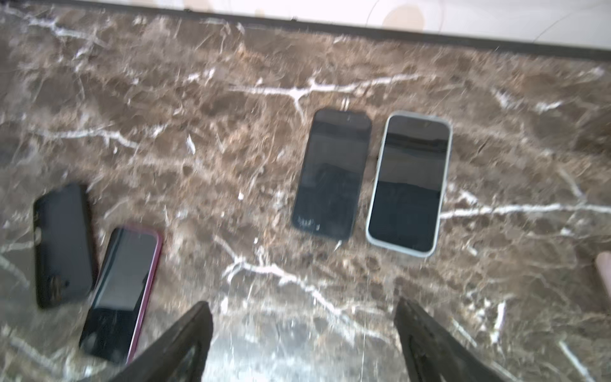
Query: Which side of the photo is the black case seen at (64, 260) on, right or left?
Result: Left.
Query: To slide the phone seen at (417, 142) toward the centre of the photo, which side of it should you push on, left or right?
Result: Right.
